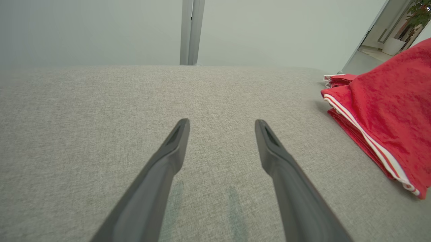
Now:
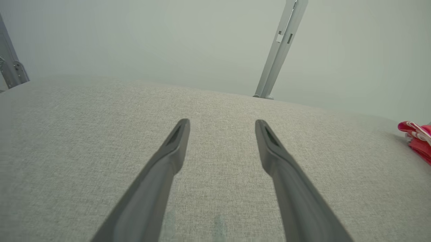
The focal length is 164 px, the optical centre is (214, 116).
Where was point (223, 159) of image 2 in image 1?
[76, 162]
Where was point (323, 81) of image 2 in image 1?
[247, 41]
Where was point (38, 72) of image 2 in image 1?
out of view
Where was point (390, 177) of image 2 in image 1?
[307, 125]
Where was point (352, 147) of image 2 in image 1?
[268, 102]
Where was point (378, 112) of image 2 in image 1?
[300, 65]
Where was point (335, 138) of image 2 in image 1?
[250, 96]
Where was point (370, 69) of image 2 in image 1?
[287, 23]
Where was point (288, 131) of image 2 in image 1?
[193, 98]
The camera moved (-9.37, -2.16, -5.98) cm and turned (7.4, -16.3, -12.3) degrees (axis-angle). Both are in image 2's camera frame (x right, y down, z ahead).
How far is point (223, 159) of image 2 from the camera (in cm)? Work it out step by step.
Same point in image 1: (76, 162)
Lens distortion: too large to triangulate
Depth by eye: about 21.7 cm
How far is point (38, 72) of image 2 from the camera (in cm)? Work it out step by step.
Same point in image 1: out of view, so can't triangulate
Depth by eye: about 63.3 cm
